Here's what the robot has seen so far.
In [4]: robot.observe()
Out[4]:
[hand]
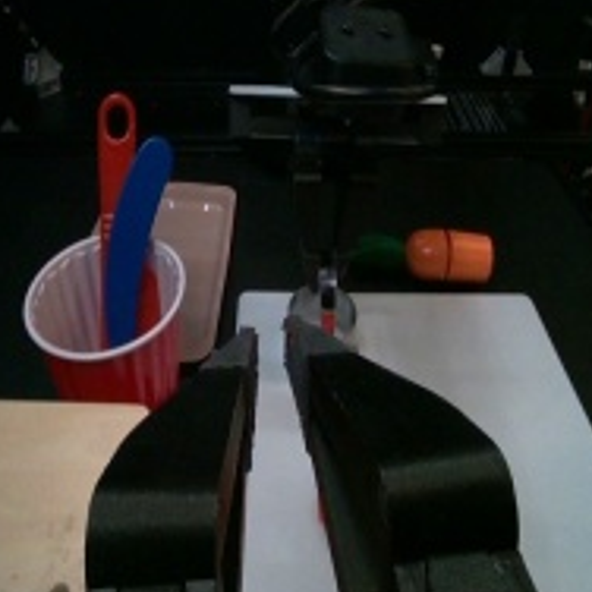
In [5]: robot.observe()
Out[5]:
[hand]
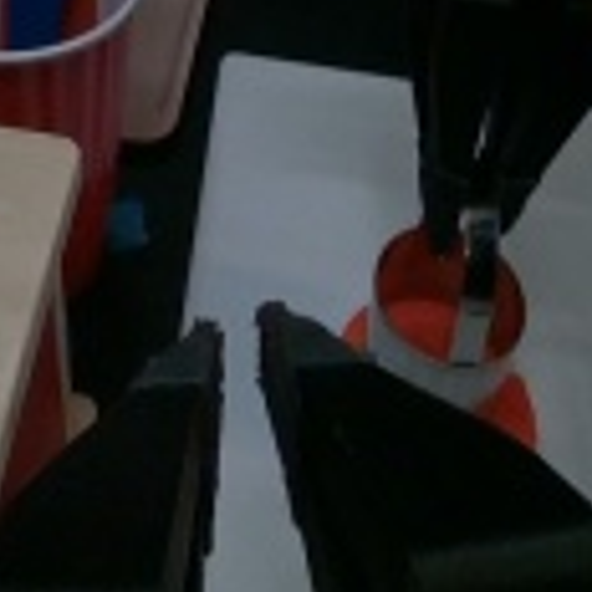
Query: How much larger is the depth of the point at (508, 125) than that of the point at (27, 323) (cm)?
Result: 6.9
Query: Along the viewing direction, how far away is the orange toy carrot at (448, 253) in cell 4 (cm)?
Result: 46.5
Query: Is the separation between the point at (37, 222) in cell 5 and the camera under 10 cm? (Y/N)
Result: N
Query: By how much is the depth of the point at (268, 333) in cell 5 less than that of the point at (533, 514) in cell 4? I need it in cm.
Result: 20.2
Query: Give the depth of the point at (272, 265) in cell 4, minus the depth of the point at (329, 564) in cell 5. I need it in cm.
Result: 36.3
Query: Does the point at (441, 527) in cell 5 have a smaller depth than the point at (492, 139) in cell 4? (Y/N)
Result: Y
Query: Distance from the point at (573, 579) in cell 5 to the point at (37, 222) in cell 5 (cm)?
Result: 15.8
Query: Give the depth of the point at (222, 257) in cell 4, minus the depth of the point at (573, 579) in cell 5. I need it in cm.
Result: 39.3
